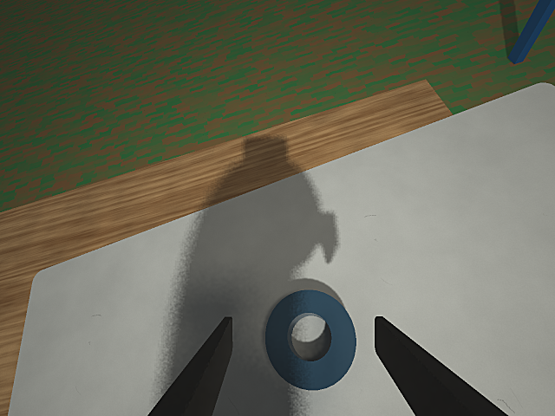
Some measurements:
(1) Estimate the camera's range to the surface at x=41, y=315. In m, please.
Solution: around 0.276 m
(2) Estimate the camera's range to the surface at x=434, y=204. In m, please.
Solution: around 0.243 m
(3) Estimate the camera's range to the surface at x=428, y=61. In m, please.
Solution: around 1.198 m
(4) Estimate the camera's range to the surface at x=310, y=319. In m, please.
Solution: around 0.221 m
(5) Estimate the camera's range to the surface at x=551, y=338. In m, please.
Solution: around 0.183 m
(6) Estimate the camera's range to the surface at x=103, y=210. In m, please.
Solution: around 0.329 m
